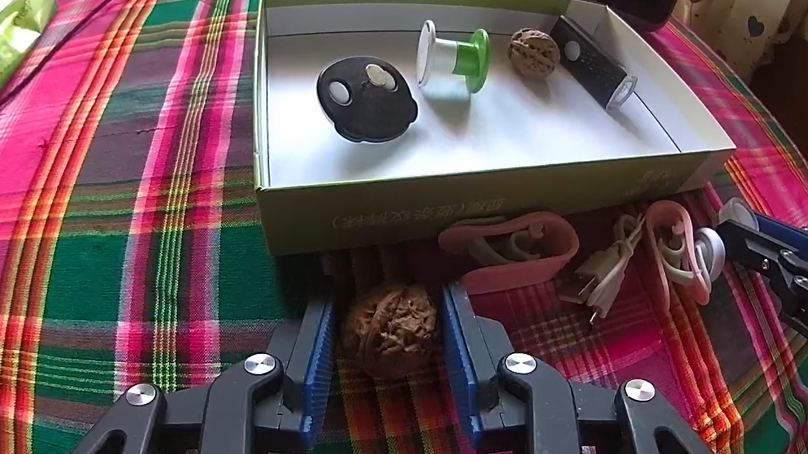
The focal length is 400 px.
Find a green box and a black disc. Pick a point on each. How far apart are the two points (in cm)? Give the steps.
Green box: at (515, 147), depth ≈ 18.0 cm
Black disc: at (378, 112), depth ≈ 15.8 cm
Gap across the image ≈ 6.5 cm
Depth gap = 18.0 − 15.8 = 2.2 cm
Straight-line distance = √(gap across the image² + depth gap²) = √(6.5² + 2.2²) = 6.9 cm
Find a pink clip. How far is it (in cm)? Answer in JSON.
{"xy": [465, 238], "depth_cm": 13.5}
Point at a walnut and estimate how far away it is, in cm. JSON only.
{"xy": [389, 338], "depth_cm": 10.3}
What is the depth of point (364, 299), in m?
0.113
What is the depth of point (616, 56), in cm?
24.3
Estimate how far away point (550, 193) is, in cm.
13.8
